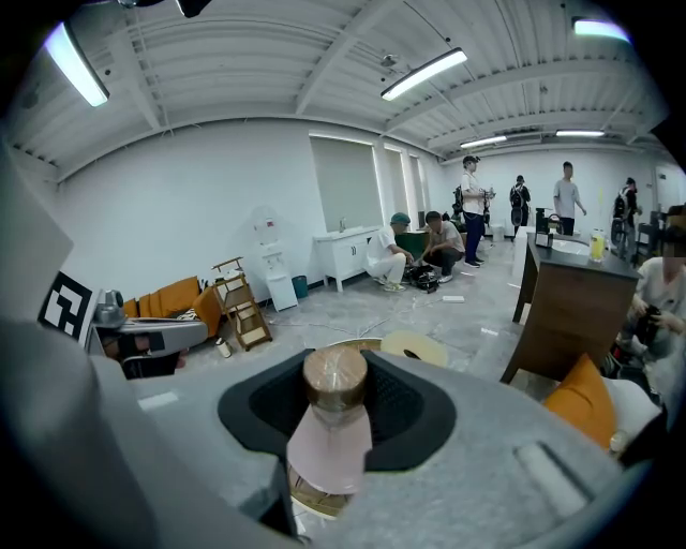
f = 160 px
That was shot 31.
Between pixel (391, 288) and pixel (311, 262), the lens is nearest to pixel (391, 288).
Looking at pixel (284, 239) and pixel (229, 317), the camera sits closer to pixel (229, 317).
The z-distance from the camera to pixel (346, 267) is 2.21 metres.
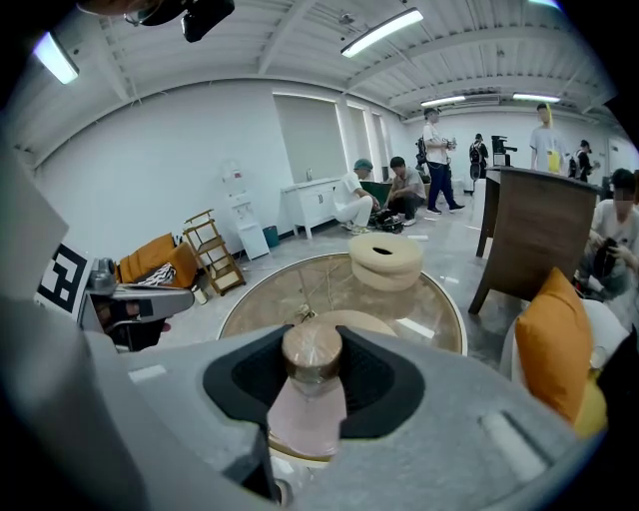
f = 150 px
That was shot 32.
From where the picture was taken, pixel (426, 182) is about 2.57 metres away.
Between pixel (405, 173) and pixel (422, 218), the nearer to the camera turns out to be pixel (405, 173).
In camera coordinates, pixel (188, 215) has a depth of 1.55 metres.
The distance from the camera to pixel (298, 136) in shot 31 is 1.99 metres.
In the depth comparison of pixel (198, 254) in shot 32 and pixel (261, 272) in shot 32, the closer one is pixel (198, 254) in shot 32.
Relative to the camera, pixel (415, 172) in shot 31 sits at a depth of 3.59 metres.
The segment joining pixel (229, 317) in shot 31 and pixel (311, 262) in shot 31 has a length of 1.45 metres.
